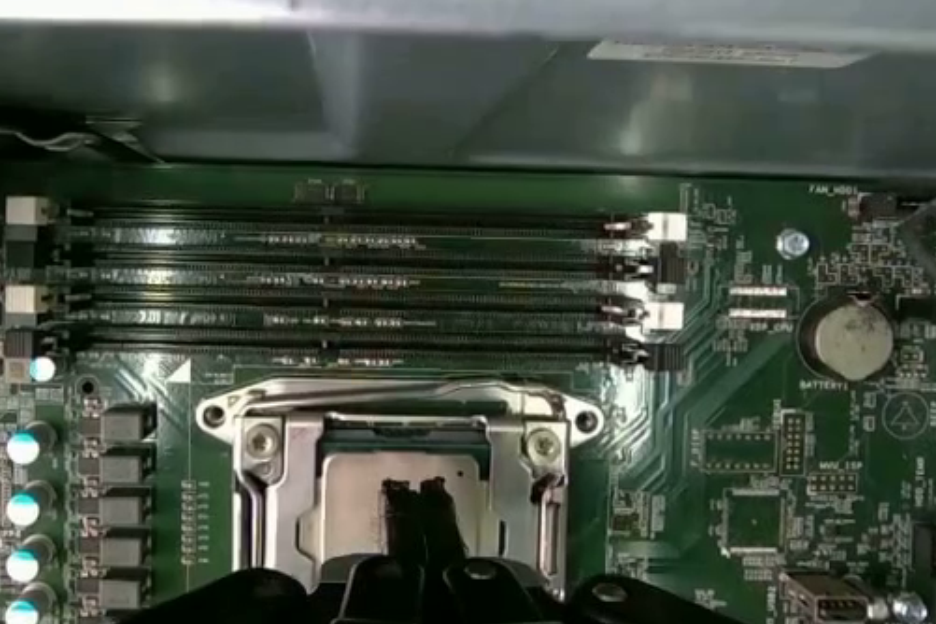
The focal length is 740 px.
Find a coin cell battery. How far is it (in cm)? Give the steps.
Pixel: (847, 337)
Endpoints: (814, 305), (880, 371)
Apparent size = √((880 − 814)² + (371 − 305)²) = 93 px
Actual size ≈ 2.3 cm
Depth = focal length × actual size / apparent size = 740 × 2.3 / 93 = 18.3 cm
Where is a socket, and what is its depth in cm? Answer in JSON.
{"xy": [400, 447], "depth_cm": 18.5}
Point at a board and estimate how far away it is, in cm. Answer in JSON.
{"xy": [718, 439], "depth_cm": 19.3}
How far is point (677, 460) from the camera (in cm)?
19.3
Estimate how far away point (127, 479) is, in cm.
18.3
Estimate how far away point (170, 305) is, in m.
0.187
